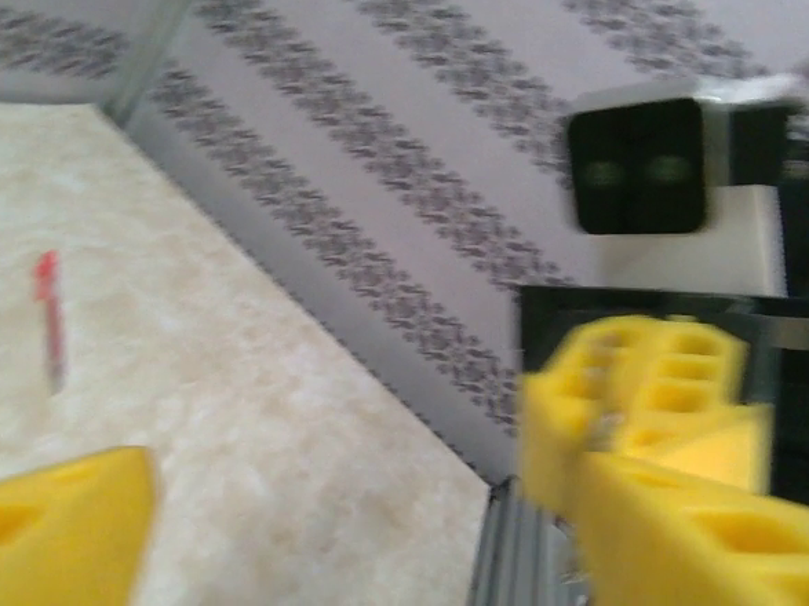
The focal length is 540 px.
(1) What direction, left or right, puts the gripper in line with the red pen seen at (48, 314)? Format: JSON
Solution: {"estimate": "left"}
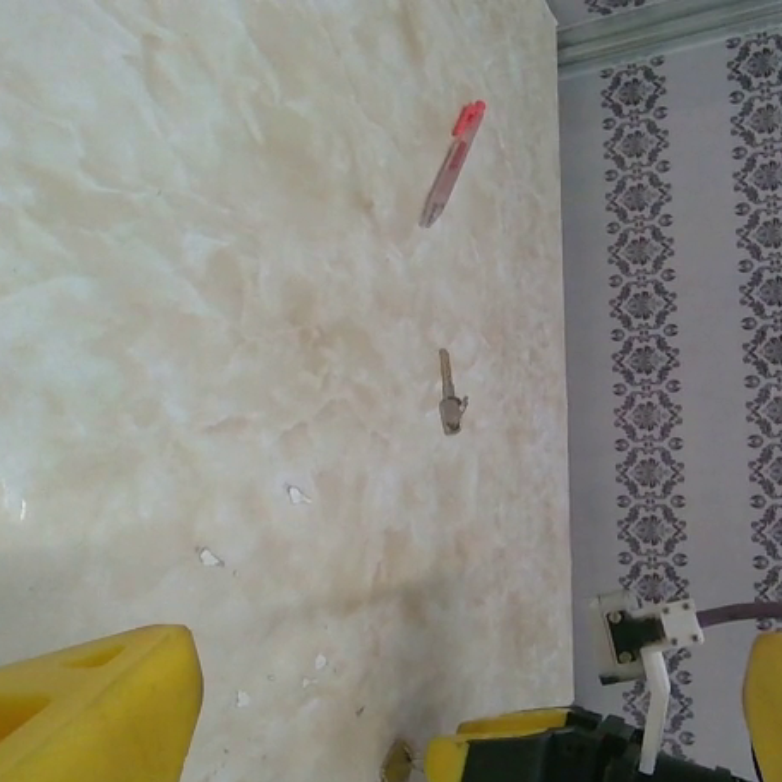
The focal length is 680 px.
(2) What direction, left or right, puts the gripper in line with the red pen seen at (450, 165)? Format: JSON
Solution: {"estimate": "left"}
